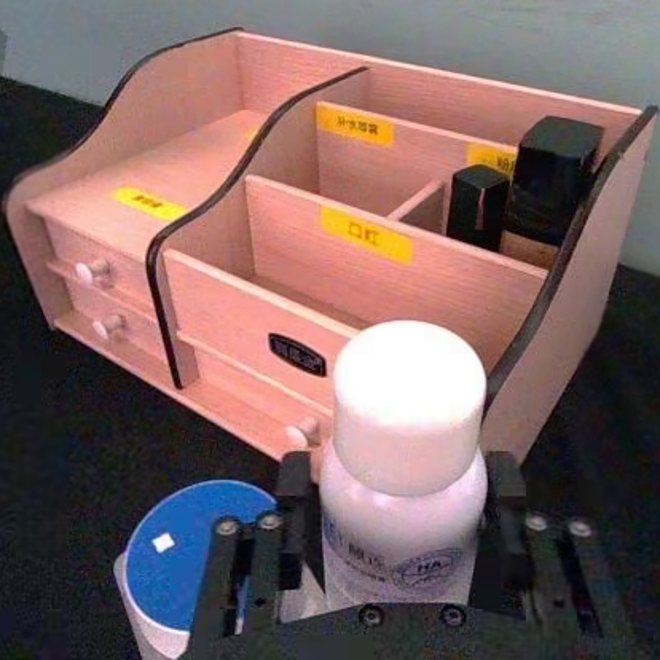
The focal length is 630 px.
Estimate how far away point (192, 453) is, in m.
0.303
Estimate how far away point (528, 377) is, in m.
0.243
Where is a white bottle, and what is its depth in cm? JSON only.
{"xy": [402, 475], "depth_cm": 13.2}
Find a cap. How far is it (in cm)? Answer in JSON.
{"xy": [410, 380], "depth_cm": 13.2}
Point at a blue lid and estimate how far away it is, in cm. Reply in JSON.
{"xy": [166, 557], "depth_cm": 20.6}
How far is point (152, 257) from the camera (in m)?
0.282
